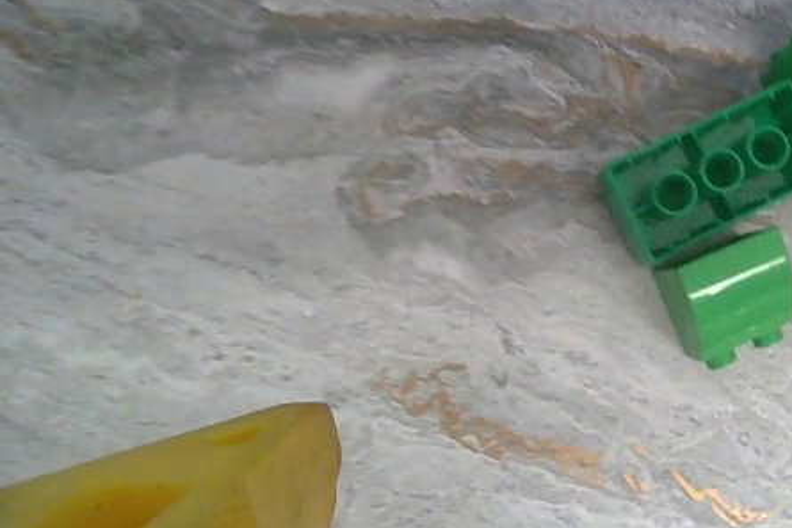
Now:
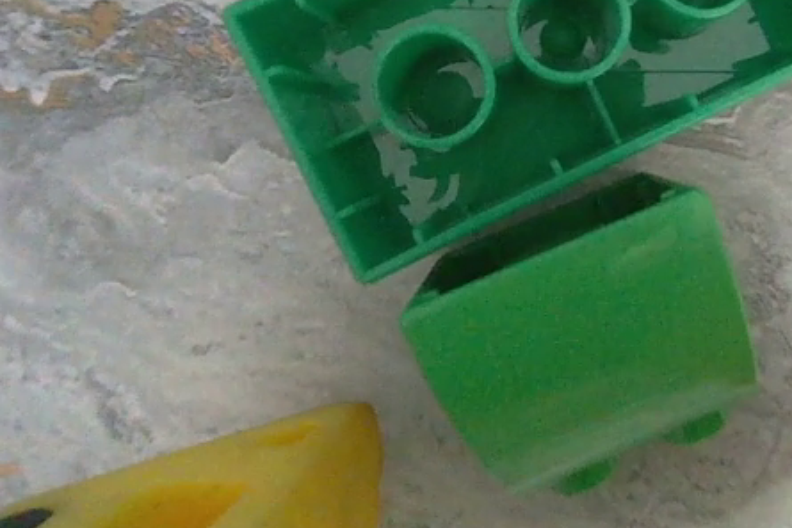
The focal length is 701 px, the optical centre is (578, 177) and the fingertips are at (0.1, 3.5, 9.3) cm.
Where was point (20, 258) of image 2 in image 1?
[472, 270]
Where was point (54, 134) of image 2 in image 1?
[490, 216]
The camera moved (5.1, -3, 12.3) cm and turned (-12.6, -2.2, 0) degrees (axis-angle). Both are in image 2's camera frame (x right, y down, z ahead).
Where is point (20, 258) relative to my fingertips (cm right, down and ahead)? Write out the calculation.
In image 1: (472, 270)
Lens distortion: small
Without the rotation = (472, 270) rotated by (12.6, 2.2, 0) degrees = (500, 115)
Disparity in x = 500 - 20 = 480 px
Pixels from centre = 500 - 578 = -78 px
Depth = (focal length × move right - pixels from centre × move ahead) / disparity = (701 × 5.1 - (-78) × 12.3) / 480 = (3575.1 - (-959.4)) / 480 = 4534.5 / 480 = 9.4 cm
Right of the camera = (x - centre x) × depth / focal length = (20 - 578) × 9.4 / 701 = -7.5 cm
Down from the camera = (y - centre y) × depth / focal length = (258 - 177) × 9.4 / 701 = 1.1 cm
From the fingertips = (right, down, depth) - fingertips = (-7.5, 1.1, 9.4) - (0.1, 3.5, 9.3) = (-7.6, -2.4, 0.1) cm
Between the fingers? no
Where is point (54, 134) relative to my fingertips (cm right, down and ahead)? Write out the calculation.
In image 1: (490, 216)
Lens distortion: small
Without the rotation = (490, 216) rotated by (12.6, 2.2, 0) degrees = (516, 61)
Disparity in x = 516 - 54 = 462 px
Pixels from centre = 516 - 578 = -62 px
Depth = (focal length × move right - pixels from centre × move ahead) / disparity = (701 × 5.1 - (-62) × 12.3) / 462 = (3575.1 - (-762.6)) / 462 = 4337.7 / 462 = 9.4 cm
Right of the camera = (x - centre x) × depth / focal length = (54 - 578) × 9.4 / 701 = -7.0 cm
Down from the camera = (y - centre y) × depth / focal length = (134 - 177) × 9.4 / 701 = -0.6 cm
From the fingertips = (right, down, depth) - fingertips = (-7.0, -0.6, 9.4) - (0.1, 3.5, 9.3) = (-7.1, -4.1, 0.1) cm
Between the fingers? no
